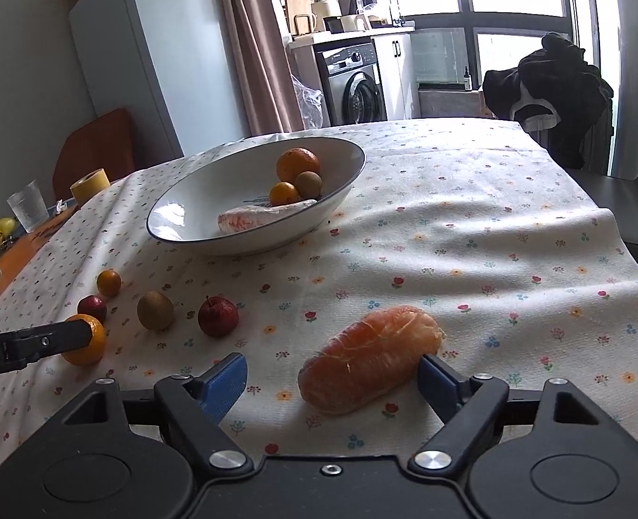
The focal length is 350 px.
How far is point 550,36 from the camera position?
812 millimetres

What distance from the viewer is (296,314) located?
212 millimetres

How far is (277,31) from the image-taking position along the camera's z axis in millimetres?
1169

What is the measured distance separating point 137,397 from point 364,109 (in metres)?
2.061

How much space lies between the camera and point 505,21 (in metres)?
1.881

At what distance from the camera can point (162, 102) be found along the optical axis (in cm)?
97.1

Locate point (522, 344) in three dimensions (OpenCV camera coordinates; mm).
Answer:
(104, 43, 154)

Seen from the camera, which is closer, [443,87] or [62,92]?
[62,92]

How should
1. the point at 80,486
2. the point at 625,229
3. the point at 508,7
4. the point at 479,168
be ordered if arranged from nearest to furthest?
the point at 80,486 < the point at 479,168 < the point at 625,229 < the point at 508,7

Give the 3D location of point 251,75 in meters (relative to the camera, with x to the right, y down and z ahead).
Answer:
(-0.262, -0.707, 1.195)

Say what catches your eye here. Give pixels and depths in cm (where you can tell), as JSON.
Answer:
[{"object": "peeled segment", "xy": [260, 215]}, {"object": "wide white bowl", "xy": [189, 209], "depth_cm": 34.7}]

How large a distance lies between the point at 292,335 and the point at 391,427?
82mm

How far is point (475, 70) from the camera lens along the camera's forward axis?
2.273 m

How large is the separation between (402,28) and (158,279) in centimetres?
261.5

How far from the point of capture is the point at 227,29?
108.4 cm

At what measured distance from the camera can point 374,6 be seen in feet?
7.456

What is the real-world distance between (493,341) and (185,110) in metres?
1.165

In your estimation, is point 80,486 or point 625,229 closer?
point 80,486
